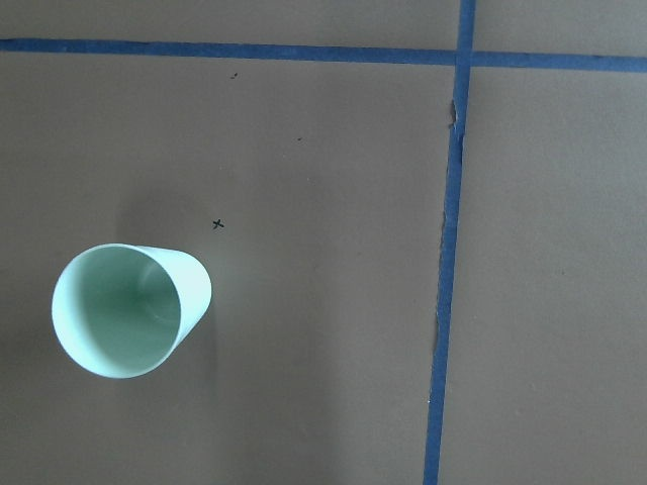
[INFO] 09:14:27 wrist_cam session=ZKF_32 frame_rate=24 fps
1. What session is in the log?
The session is ZKF_32.
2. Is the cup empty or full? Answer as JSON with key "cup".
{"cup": "empty"}
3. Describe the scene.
A pale green cup sits on a plain grey-brown surface, with its open mouth facing the camera. Two strips of blue tape cross near the top right, and there are a few small dark marks on the surface.
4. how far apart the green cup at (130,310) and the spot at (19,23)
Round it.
0.23 metres
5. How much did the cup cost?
The photo doesn't show what the cup cost, so I can't tell.
